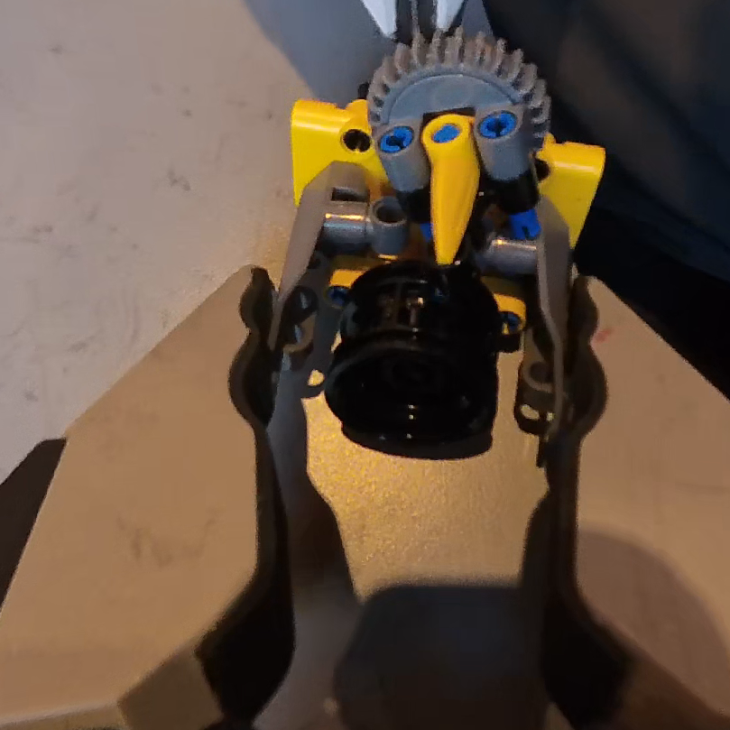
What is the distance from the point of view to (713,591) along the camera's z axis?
0.07 m

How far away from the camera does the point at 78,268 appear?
0.519 ft

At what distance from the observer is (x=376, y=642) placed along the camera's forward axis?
0.14m

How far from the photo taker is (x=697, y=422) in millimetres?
91

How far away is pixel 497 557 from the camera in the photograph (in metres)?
0.14

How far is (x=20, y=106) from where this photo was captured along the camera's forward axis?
0.547ft

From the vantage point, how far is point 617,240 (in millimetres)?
354

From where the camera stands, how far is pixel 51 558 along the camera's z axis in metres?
0.08

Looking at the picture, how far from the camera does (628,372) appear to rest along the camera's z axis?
10.1cm
